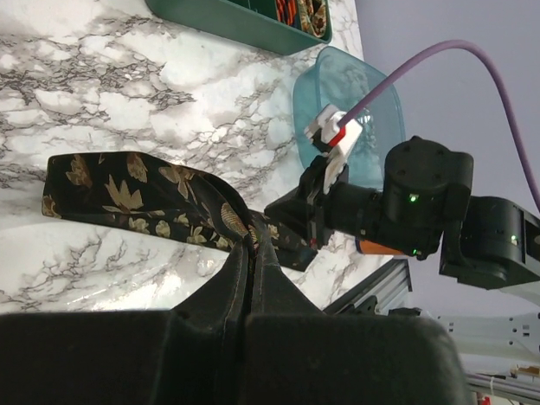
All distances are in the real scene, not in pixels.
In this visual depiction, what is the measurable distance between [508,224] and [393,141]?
0.545 m

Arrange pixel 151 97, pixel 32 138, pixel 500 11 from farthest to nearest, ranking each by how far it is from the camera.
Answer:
1. pixel 500 11
2. pixel 151 97
3. pixel 32 138

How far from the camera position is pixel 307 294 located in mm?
600

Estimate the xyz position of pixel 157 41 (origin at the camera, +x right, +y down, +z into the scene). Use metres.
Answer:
(-0.138, -0.199, 0.416)

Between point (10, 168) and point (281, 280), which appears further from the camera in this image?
point (10, 168)

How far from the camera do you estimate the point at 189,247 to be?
0.426 metres

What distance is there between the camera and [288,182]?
0.585 meters

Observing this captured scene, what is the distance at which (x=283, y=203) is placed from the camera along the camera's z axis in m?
0.419

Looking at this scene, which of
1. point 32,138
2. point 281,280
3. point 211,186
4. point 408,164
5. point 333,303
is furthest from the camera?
point 333,303

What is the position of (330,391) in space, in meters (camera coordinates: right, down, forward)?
(0.005, 0.016, 0.029)

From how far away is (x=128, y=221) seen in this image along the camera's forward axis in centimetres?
36.5

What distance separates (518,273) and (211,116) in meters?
0.394

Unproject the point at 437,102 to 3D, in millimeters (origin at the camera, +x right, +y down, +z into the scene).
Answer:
(406, -242, 817)

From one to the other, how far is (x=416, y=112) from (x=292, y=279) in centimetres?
56.2

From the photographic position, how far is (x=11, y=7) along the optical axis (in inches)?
12.05

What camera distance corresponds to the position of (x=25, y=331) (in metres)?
0.032

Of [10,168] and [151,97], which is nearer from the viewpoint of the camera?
[10,168]

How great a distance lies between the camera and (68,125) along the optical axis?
0.333m

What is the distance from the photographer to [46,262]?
309mm

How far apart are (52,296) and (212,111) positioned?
11.61 inches

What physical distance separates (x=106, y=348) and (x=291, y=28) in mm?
528

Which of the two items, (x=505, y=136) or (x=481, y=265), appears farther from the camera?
(x=505, y=136)

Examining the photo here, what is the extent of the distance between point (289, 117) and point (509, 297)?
681 millimetres
